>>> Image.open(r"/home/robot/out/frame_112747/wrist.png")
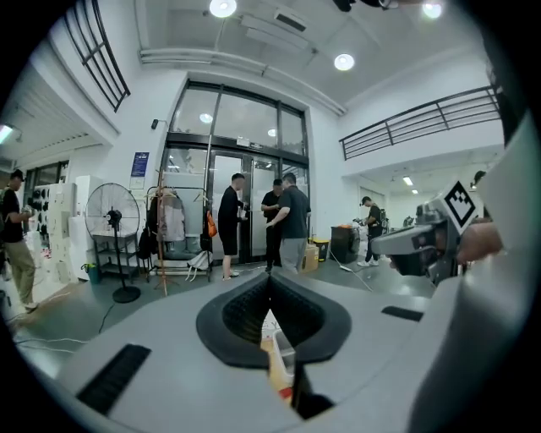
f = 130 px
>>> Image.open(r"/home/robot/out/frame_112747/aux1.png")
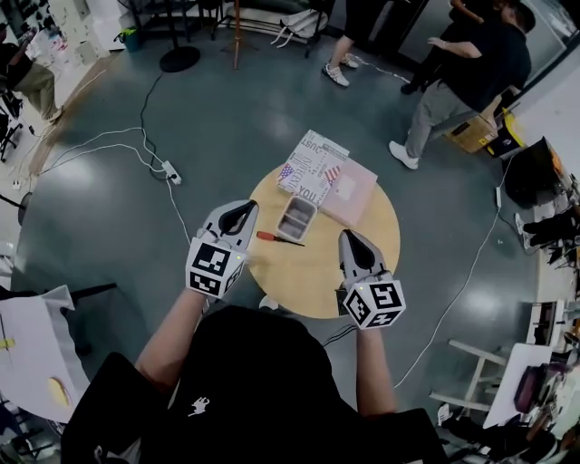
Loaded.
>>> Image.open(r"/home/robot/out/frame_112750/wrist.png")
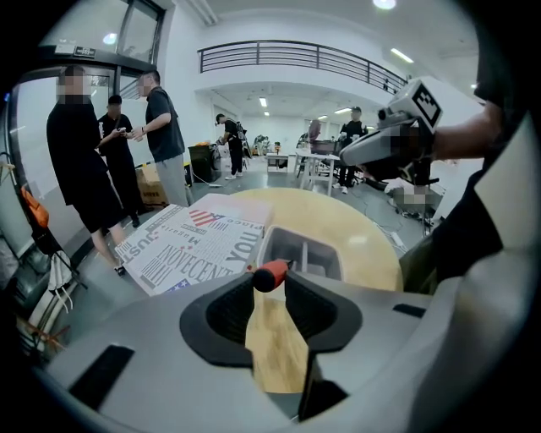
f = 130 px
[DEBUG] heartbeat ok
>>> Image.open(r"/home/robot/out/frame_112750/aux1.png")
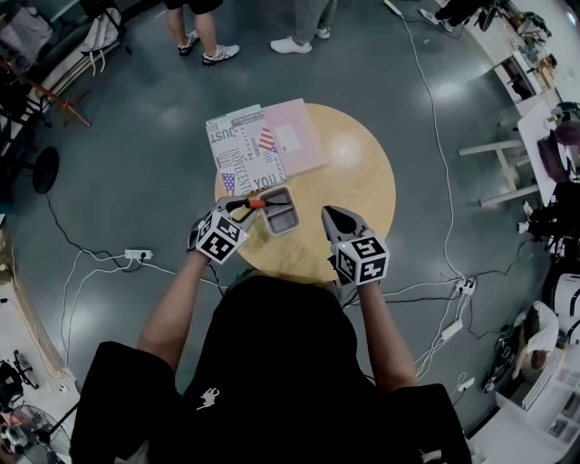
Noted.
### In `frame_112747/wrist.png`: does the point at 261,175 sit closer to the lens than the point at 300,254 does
No

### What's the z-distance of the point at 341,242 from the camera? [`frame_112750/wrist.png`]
Approximately 29 cm.

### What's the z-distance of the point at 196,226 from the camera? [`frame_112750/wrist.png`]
Looks like 21 cm.

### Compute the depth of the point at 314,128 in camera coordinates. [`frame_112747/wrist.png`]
About 319 cm from the camera.

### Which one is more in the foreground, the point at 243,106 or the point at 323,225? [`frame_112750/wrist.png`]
The point at 323,225 is closer to the camera.

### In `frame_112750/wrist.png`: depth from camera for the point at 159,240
Close to 17 cm.

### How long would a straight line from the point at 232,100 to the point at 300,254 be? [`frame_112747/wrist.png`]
approx 375 cm

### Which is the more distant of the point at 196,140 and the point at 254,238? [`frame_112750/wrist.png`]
That would be the point at 196,140.

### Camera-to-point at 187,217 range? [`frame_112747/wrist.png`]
That's 216 cm.

